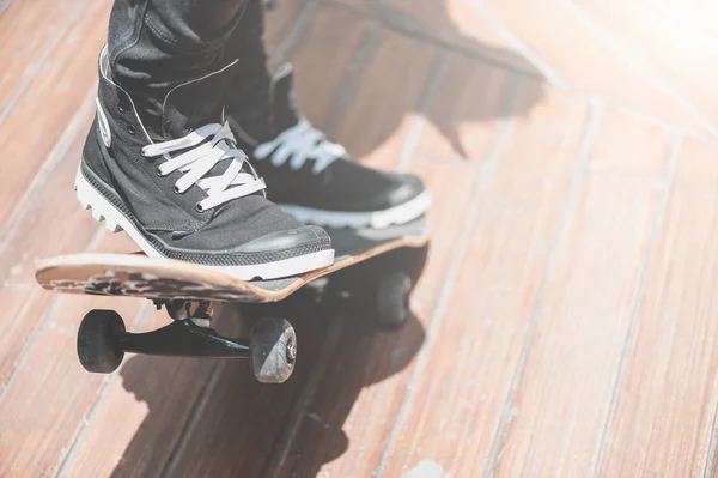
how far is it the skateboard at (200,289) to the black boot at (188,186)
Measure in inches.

My estimate is 5.7 inches.

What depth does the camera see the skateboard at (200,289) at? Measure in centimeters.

Approximately 111.3 centimeters.

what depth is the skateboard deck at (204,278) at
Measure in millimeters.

Somewhere near 1091 millimeters.

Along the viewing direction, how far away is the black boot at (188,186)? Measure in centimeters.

It's 121.5 centimeters away.

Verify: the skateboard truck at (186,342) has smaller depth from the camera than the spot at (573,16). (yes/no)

yes

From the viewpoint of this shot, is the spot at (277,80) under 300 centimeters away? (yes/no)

yes

